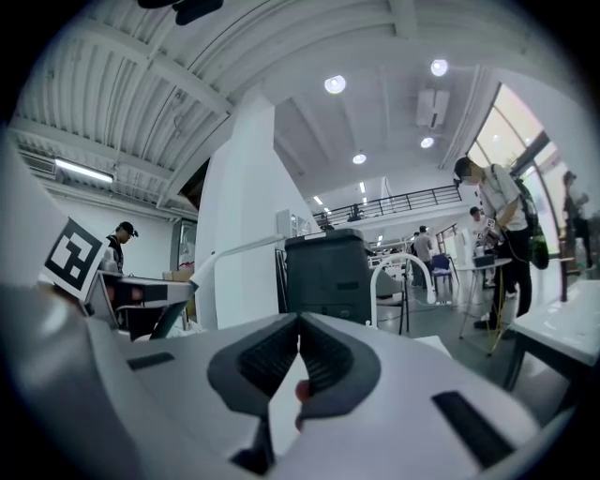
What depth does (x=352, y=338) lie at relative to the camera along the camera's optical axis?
6.4cm

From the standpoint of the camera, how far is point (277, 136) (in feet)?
13.957

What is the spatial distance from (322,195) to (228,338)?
662.6 cm

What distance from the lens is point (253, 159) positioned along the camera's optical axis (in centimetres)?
71.5

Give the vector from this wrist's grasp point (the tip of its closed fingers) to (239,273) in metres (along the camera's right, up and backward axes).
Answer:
(-0.246, -0.078, -0.438)

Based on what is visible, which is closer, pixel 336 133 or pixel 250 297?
pixel 250 297

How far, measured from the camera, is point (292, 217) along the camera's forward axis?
242.1 centimetres

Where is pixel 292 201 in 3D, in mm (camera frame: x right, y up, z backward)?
(-197, 846, -2905)

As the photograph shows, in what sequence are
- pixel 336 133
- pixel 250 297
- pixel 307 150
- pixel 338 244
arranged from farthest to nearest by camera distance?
pixel 307 150 > pixel 336 133 > pixel 338 244 > pixel 250 297

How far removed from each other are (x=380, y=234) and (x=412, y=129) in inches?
168.01

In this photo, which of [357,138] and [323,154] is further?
[323,154]

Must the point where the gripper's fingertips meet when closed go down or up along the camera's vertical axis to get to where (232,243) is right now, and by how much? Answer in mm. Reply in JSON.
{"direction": "up", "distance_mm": 44}

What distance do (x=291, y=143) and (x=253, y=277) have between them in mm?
5451

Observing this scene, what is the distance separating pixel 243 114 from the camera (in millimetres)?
832

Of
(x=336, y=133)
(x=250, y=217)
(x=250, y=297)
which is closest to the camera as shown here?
(x=250, y=297)

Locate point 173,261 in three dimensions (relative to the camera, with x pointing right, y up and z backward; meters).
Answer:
(-1.950, -0.303, -1.723)

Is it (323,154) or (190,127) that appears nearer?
(190,127)

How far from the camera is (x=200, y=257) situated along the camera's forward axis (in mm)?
1174

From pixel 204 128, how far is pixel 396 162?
6.332 metres

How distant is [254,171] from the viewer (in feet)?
2.325

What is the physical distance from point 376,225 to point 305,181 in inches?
142.44

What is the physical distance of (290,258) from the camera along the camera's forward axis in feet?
2.975

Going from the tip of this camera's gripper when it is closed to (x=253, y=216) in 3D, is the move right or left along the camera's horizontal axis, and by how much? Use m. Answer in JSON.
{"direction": "left", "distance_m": 0.225}

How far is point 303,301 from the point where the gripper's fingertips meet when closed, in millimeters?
781

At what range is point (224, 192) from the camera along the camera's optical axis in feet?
2.267

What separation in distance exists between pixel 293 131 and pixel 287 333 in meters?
5.528

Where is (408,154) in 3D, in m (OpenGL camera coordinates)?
(4.332, 3.537, -4.391)
